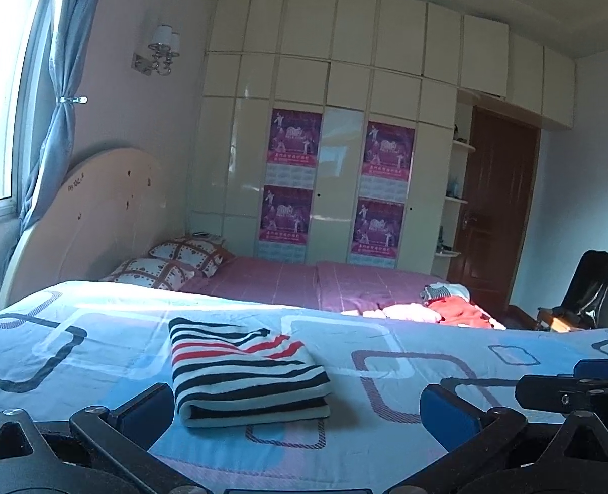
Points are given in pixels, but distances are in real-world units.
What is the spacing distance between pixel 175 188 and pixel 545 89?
3.301 metres

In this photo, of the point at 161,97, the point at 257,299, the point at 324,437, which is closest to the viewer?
the point at 324,437

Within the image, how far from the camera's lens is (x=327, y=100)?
9.203 ft

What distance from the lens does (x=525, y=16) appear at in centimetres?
234.9

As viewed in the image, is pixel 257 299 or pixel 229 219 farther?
pixel 229 219

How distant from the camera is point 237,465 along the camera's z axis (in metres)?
0.395

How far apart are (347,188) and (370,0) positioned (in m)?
1.630

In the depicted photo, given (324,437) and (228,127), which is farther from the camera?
(228,127)

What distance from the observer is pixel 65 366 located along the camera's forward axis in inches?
20.41

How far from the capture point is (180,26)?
207.7 cm

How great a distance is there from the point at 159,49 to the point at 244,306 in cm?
152.5

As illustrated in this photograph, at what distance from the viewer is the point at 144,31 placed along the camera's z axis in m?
1.673

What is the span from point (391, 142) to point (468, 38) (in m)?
1.214

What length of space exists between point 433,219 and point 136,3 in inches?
104.84

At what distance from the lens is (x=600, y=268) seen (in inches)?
91.56

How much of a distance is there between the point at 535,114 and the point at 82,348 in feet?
12.100

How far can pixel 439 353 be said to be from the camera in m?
0.781

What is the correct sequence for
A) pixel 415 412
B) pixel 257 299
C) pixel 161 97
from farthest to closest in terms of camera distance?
pixel 161 97 → pixel 257 299 → pixel 415 412

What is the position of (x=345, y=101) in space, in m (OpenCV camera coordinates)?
(0.322, -1.145, 2.807)

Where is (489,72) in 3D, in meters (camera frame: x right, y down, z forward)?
(1.570, -1.548, 2.712)

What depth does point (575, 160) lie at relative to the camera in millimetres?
2804

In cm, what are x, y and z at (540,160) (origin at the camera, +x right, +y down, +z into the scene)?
(245.5, -98.3, 333.2)

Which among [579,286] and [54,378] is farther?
[579,286]
